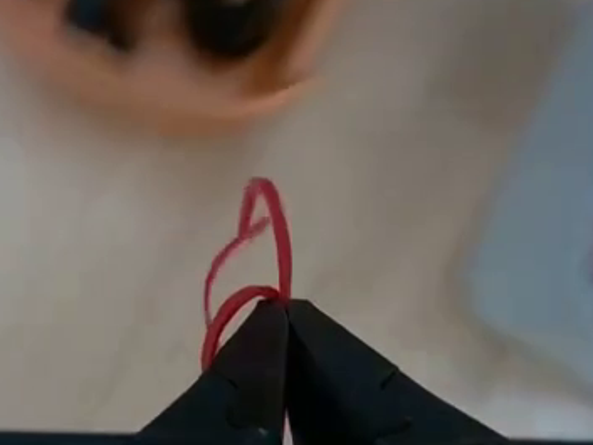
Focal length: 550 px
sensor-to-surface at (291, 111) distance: 239mm.
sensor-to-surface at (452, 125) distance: 262mm.
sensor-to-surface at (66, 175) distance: 207mm.
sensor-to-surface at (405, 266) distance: 247mm.
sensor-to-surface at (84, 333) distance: 203mm.
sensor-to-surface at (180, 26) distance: 223mm.
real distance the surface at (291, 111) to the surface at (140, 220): 81mm.
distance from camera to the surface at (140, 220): 214mm.
